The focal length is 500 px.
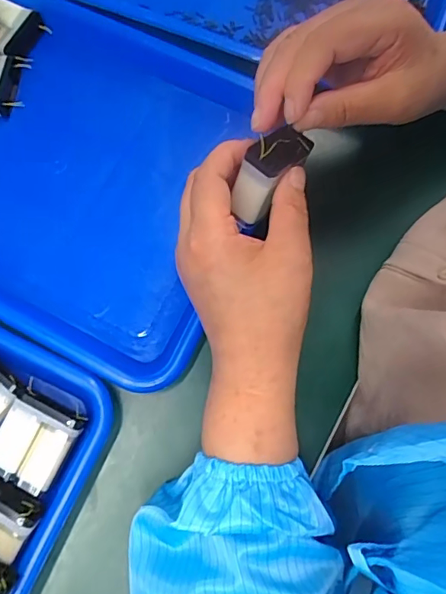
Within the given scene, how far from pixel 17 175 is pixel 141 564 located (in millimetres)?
290

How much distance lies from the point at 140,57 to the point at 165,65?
0.070ft

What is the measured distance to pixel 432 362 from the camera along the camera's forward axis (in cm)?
28.9

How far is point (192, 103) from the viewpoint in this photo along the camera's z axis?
1.297ft

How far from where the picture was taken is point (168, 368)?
33.3 centimetres

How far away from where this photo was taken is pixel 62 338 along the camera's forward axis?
0.340m

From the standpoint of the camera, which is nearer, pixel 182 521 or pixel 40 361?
pixel 182 521

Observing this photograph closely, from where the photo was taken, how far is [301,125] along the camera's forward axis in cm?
26.9

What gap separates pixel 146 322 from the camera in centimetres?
35.6

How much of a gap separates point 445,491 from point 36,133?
37.1 cm

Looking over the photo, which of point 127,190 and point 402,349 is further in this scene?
point 127,190

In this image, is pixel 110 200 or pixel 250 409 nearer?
pixel 250 409

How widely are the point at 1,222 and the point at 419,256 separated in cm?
30.6

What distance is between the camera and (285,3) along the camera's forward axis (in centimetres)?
41.8

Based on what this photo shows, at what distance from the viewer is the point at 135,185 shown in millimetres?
397

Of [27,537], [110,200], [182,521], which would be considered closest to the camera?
[182,521]

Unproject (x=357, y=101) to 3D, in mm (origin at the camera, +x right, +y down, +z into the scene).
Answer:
(74, -107, 266)

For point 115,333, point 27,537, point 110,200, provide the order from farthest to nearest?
point 110,200
point 115,333
point 27,537

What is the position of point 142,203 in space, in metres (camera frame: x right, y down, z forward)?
(-0.065, -0.076, 0.392)

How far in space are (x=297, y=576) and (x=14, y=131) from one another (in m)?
0.366

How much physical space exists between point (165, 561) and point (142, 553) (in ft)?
0.059

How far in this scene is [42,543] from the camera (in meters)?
0.311

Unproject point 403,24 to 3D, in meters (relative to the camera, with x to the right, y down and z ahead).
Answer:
(0.095, -0.143, 0.253)
